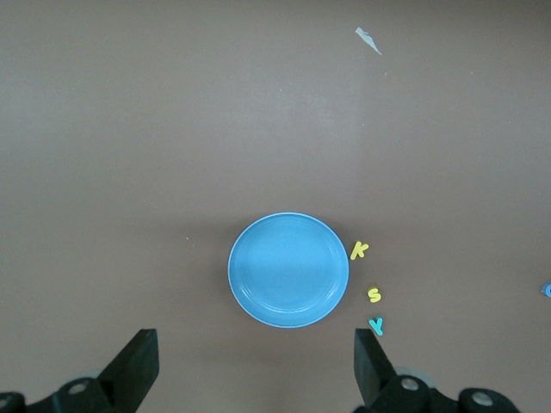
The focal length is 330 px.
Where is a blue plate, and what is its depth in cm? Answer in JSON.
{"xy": [287, 266], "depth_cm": 56.9}
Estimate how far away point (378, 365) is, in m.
0.117
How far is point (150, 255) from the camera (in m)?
0.576
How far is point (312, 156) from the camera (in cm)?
54.6
